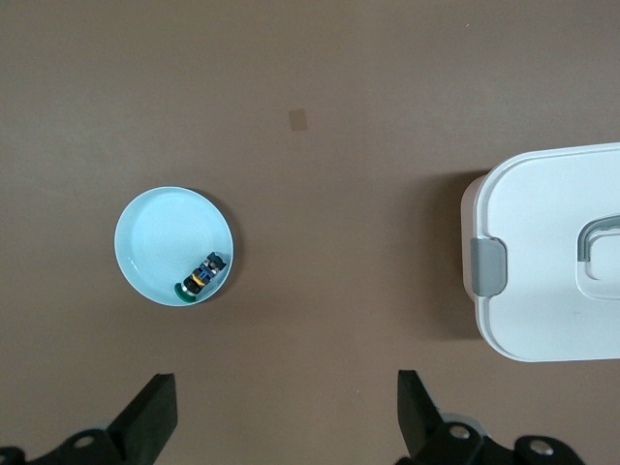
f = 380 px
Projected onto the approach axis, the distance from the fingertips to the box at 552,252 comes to 9.4 inches.
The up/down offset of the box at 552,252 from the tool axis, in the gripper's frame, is 1.0 inches up.
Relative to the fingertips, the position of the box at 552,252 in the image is higher.
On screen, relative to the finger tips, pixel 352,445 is lower.
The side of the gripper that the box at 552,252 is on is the right.
